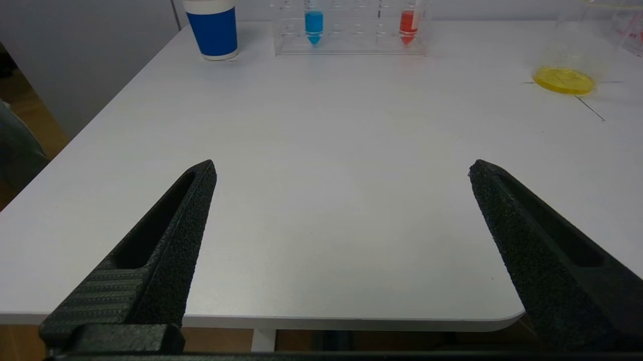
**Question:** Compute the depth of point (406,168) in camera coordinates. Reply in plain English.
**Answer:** Point (406,168) lies at roughly 320 millimeters from the camera.

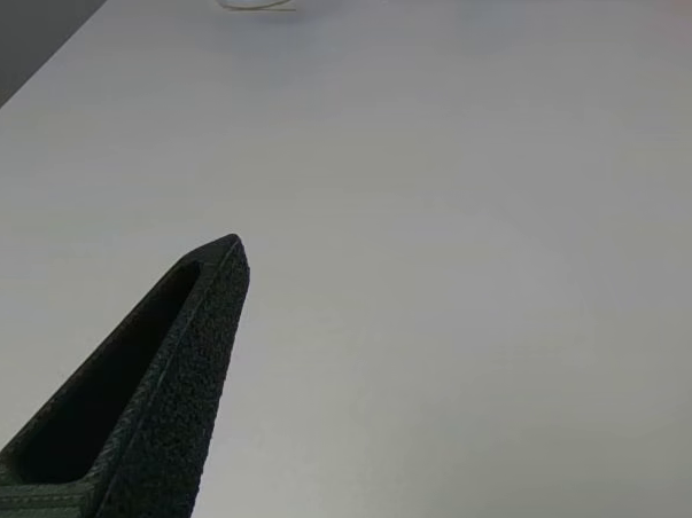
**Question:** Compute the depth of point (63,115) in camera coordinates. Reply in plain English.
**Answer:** Point (63,115) lies at roughly 458 millimeters from the camera.

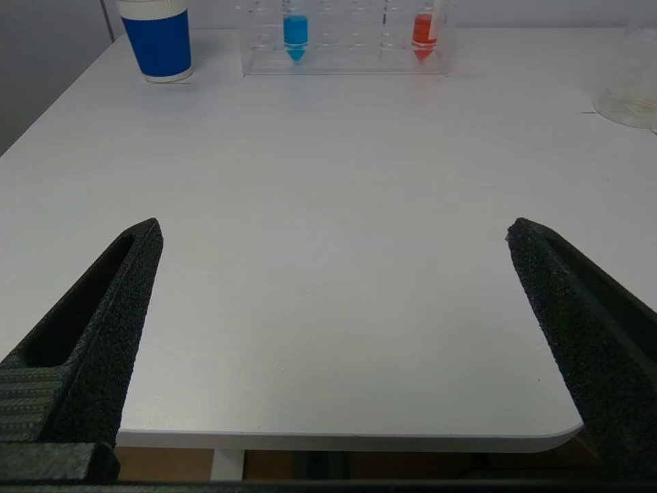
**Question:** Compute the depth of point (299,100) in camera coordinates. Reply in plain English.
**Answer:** Point (299,100) lies at roughly 475 millimeters from the camera.

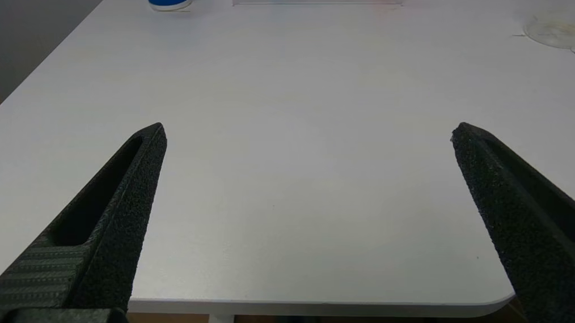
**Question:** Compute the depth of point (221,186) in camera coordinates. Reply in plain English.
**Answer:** Point (221,186) lies at roughly 280 millimeters from the camera.

